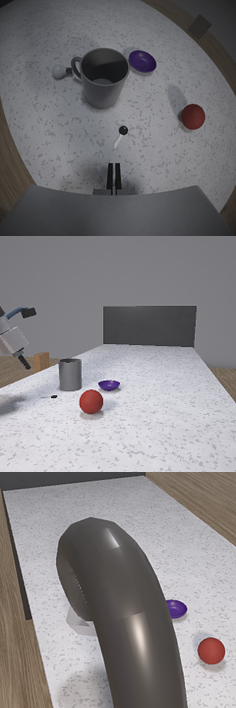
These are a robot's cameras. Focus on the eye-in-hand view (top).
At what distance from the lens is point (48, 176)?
0.698 ft

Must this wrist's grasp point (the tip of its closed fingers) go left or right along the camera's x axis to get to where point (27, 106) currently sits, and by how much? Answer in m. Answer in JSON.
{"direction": "left", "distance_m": 0.218}

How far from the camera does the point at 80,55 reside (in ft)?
0.991

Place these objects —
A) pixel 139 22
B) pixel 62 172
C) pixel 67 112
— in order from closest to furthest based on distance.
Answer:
pixel 62 172 < pixel 67 112 < pixel 139 22

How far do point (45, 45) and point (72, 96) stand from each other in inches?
8.78

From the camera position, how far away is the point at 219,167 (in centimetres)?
28.9

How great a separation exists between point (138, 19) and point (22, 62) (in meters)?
0.484

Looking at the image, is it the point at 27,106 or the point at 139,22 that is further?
the point at 139,22

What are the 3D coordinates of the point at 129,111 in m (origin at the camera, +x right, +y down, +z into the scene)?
(0.026, -0.015, 0.282)

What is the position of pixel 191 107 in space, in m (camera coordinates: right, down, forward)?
(0.176, -0.025, 0.255)

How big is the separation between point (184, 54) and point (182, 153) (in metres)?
0.367

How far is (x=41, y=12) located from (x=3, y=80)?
16.23 inches

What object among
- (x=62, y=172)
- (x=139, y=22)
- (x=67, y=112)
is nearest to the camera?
(x=62, y=172)

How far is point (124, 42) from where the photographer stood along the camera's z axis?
1.122 ft

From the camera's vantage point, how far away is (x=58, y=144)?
23.6cm

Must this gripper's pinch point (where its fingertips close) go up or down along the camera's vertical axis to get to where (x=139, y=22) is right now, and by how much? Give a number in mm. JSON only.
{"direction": "up", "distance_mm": 465}

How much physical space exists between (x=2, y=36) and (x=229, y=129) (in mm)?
1049

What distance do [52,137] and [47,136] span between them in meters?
0.013

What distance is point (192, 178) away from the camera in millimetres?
265

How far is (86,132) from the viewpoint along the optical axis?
0.253 m

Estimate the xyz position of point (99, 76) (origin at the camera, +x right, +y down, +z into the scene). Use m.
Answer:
(-0.044, -0.099, 0.277)

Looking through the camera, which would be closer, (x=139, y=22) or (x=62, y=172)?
(x=62, y=172)

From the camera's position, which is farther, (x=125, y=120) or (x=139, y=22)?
(x=139, y=22)

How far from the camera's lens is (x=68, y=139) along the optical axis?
242mm

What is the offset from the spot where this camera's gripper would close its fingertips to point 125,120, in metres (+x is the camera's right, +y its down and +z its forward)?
(0.022, -0.058, 0.125)

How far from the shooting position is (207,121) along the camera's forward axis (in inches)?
12.64

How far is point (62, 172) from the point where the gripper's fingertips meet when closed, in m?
0.143
